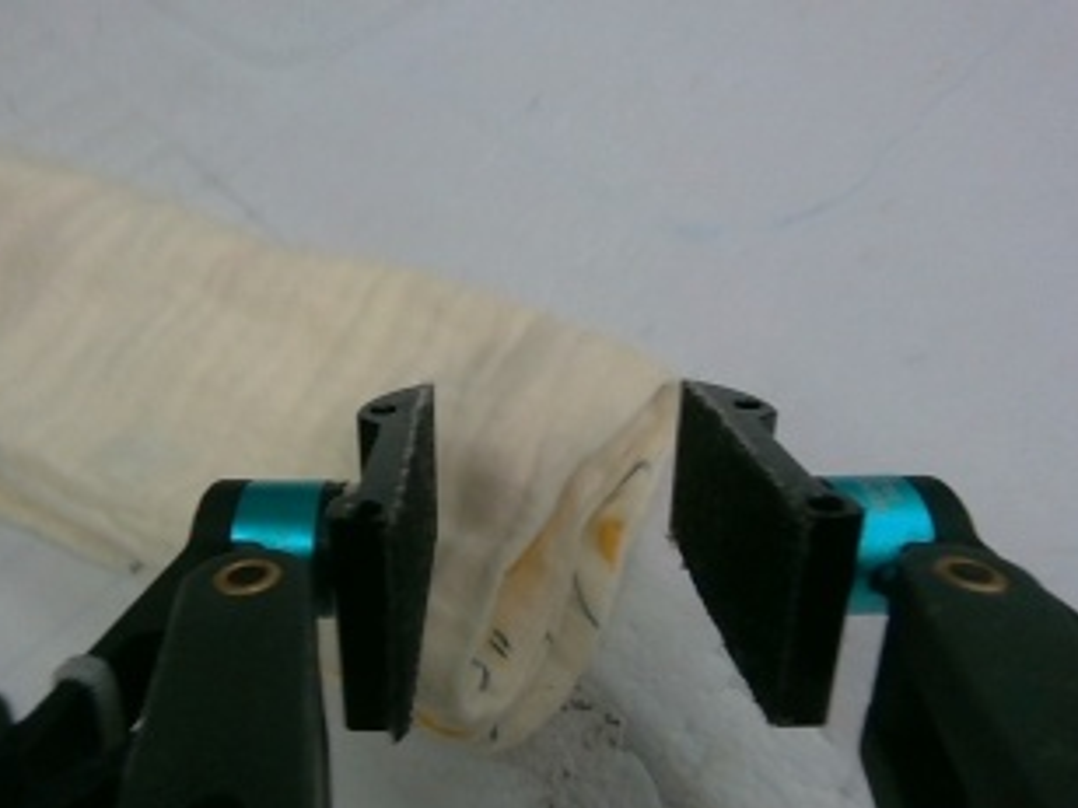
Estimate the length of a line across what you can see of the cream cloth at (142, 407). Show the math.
Real size ≈ 6.8 cm
Edge pixels: (89, 554), (210, 222)
Size in pixels = √((210 - 89)² + (554 - 222)²) = 353 px
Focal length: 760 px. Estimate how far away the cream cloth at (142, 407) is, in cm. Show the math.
Distance from the camera = focal length × real size / size in pixels = 760 × 6.8 / 353 = 14.6 cm
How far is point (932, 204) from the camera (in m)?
0.16
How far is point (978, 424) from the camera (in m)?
0.13
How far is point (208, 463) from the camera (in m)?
0.12
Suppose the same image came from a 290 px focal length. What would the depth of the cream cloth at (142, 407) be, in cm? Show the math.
Distance from the camera = focal length × real size / size in pixels = 290 × 6.8 / 353 = 5.6 cm
